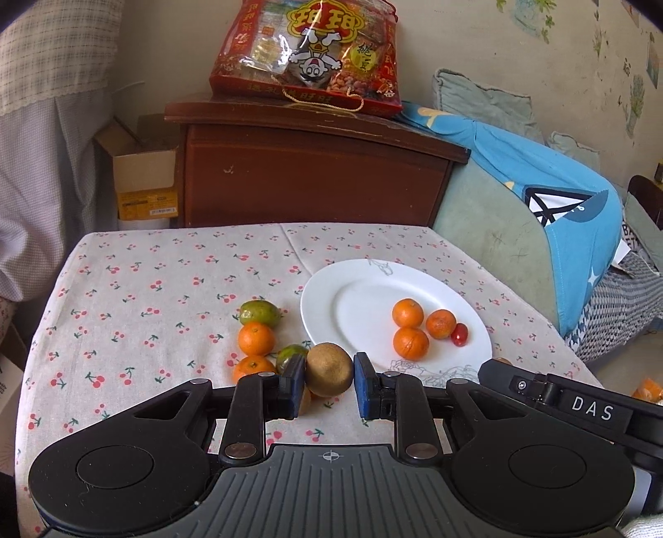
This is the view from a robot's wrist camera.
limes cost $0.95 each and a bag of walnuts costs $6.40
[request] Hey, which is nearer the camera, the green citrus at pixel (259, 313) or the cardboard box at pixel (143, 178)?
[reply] The green citrus
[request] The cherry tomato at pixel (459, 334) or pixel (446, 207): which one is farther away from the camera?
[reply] Pixel (446, 207)
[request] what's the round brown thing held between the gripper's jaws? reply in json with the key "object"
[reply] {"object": "round brown fruit, possibly a kiwi"}
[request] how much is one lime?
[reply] $0.95
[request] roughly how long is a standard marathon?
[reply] a marathon is about 42.2 kilometres long.
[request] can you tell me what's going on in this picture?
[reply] a black gripper is holding a round brown fruit over a table with a cherry-print cloth, where a white plate and some small fruits sit in front of a wooden cabinet.
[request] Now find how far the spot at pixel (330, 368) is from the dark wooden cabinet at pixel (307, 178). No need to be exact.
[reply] 36 cm
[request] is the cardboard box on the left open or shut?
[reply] it's open
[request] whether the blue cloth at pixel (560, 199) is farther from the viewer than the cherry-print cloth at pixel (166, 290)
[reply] Yep
